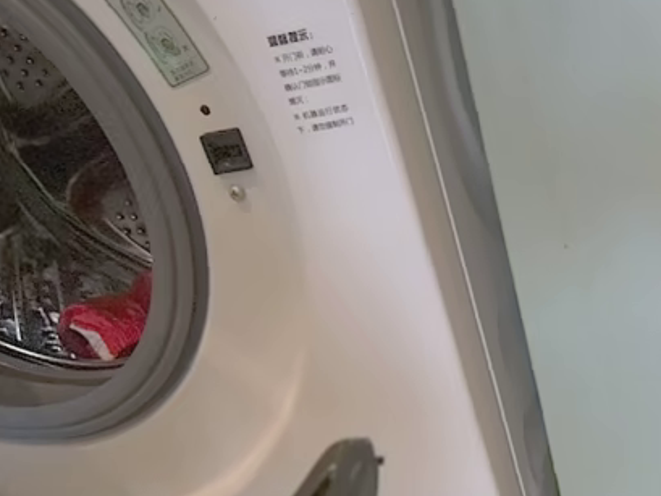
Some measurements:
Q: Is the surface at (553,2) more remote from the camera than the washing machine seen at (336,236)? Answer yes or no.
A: no
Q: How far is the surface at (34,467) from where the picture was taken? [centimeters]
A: 61.2 cm
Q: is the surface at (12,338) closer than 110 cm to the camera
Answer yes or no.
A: yes
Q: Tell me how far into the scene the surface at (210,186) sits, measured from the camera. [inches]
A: 18.1 in
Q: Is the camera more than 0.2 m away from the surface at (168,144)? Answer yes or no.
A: yes
